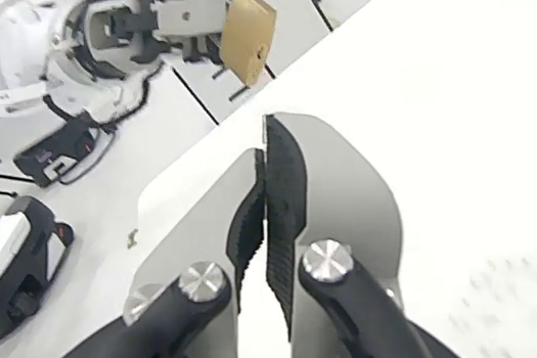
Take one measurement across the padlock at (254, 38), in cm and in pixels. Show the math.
True size ≈ 3.0 cm
Opposite edges: (222, 31), (272, 43)
Size in pixels = √((272 − 222)² + (43 − 31)²) = 51 px
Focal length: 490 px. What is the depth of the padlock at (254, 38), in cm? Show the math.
Depth = focal length × true size / size in pixels = 490 × 3.0 / 51 = 28.8 cm
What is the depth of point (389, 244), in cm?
9.3
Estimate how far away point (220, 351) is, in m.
0.088
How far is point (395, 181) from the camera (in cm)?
37.8
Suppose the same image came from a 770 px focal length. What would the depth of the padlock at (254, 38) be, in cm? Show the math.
Depth = focal length × true size / size in pixels = 770 × 3.0 / 51 = 45.3 cm
